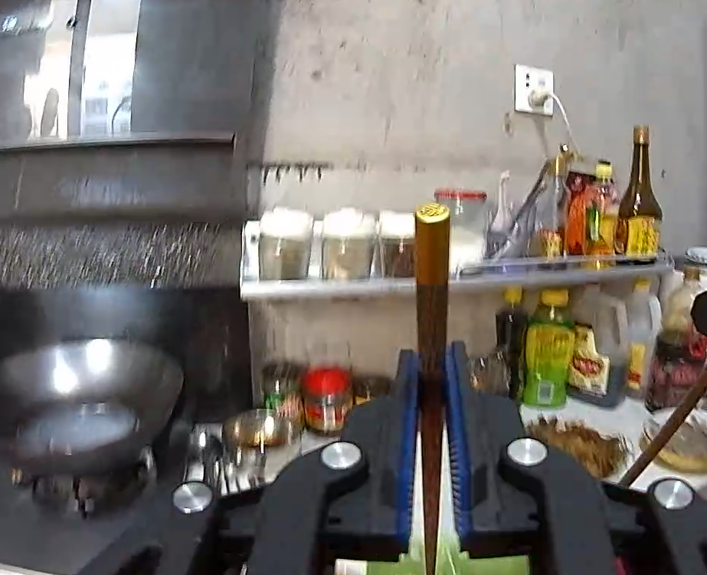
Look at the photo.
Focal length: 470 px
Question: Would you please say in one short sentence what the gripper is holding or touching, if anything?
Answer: The gripper is holding a slim dark brown stick with a gold-coloured end.

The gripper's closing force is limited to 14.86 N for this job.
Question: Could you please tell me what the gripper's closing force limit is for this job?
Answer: 14.86 N

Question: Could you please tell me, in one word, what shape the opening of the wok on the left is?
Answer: Round

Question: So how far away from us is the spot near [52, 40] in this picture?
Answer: 571 mm.

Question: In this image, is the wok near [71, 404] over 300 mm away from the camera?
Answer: Yes.

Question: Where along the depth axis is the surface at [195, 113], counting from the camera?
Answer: 657 mm.

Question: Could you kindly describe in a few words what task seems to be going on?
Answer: Handling a stick-like utensil in a kitchen

